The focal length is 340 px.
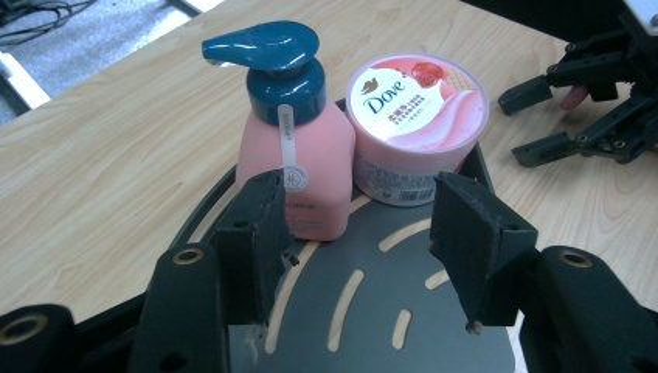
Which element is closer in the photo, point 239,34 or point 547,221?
point 239,34

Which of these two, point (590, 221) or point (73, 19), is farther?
point (73, 19)

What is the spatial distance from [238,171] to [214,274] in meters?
0.140

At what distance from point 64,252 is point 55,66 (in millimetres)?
1594

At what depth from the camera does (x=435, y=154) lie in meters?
0.207

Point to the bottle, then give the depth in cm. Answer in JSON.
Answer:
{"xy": [292, 148], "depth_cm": 16.9}

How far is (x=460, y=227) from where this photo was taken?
0.298ft

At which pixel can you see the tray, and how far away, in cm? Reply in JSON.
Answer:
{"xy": [373, 311], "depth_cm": 22.4}

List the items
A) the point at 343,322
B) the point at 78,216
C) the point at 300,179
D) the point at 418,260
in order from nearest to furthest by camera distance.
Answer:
the point at 300,179
the point at 343,322
the point at 418,260
the point at 78,216

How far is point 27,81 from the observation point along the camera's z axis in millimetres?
1313

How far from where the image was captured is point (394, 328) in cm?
21.8

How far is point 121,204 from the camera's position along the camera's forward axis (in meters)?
0.275

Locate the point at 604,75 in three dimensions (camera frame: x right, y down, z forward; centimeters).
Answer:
(21.3, -8.6, 25.9)

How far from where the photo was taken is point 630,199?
0.264 m

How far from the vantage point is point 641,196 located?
0.266 meters

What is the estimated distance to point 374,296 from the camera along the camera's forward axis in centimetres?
22.9

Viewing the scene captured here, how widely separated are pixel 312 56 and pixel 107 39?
1775 millimetres

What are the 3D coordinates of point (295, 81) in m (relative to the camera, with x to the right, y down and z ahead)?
(-0.015, -0.047, 0.152)

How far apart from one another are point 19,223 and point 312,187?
0.840ft
